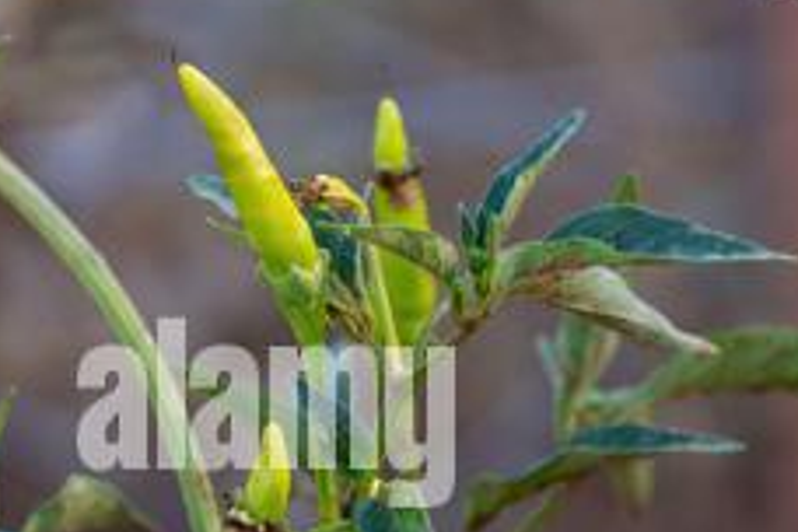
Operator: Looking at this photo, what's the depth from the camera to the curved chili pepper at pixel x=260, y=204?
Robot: 44.5 cm.
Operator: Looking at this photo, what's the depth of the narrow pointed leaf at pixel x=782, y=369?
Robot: 51.2 cm.
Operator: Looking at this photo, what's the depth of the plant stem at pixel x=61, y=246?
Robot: 48.9 cm.
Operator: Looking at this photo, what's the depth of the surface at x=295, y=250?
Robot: 44.7 cm.
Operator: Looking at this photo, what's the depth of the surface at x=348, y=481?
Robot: 45.5 cm.
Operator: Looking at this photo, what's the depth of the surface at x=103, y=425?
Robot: 51.2 cm.
